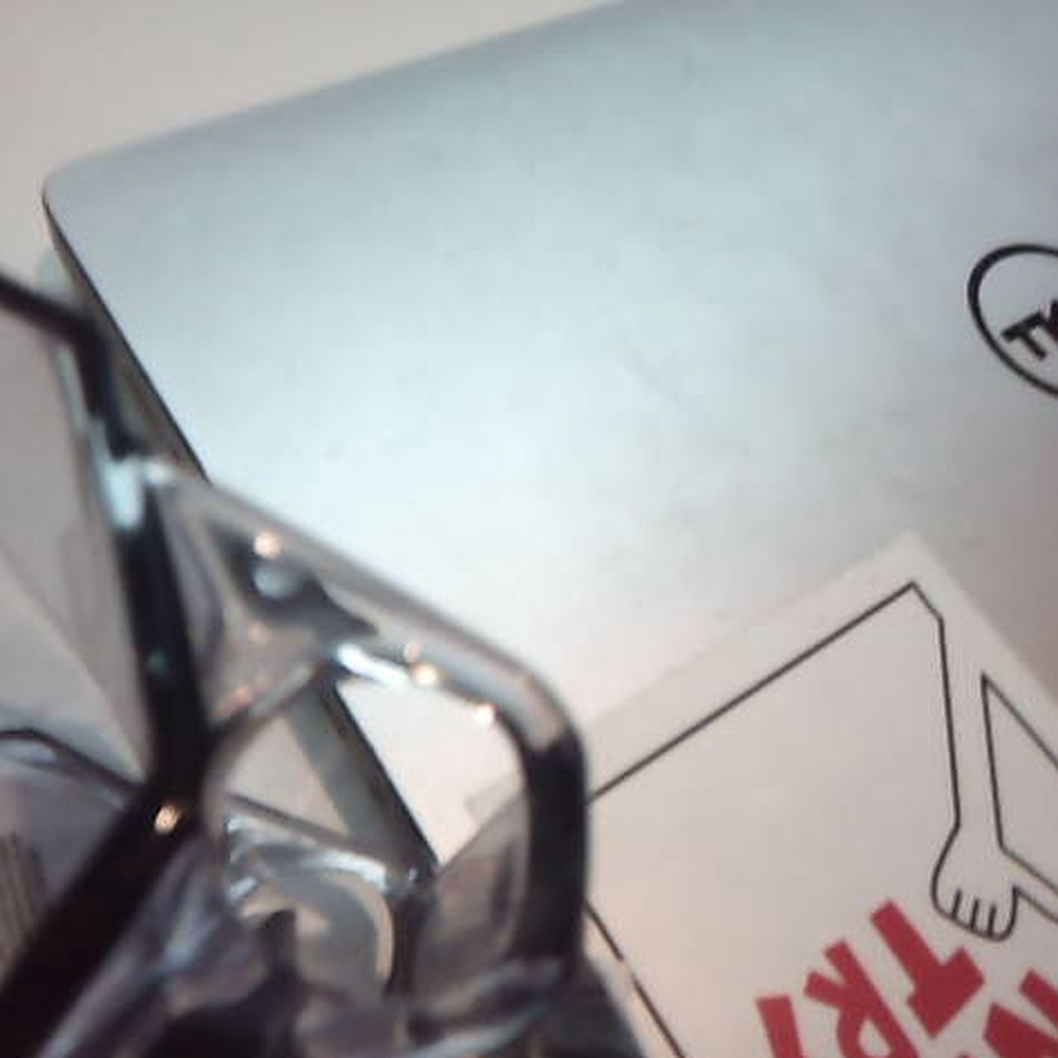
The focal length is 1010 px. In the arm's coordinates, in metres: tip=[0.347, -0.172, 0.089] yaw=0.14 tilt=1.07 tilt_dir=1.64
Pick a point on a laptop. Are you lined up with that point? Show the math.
Laptop: at (611, 318)
Going straight down, the gripper lands at: (397, 1026)
Gap right in the image: about 0.029 m
Gap up in the image: about 0.116 m
Image right, in the arm's axes = (cos(yaw), sin(yaw)) = (cos(0.14), sin(0.14)) = (0.990, 0.140)
Image up, in the arm's axes = (-sin(yaw), cos(yaw)) = (-0.140, 0.990)
Move = gap right * image right + gap up * image up = 0.029 * (0.990, 0.140) + 0.116 * (-0.140, 0.990) = (0.012, 0.119) m
Target = tip + move = (0.347, -0.172) + (0.012, 0.119) = (0.359, -0.053) m
Length of the move = sqrt(0.012^2 + 0.119^2) = 0.120 m
Lined up (within 0.02 m)? 0.120 >= 0.02, so no
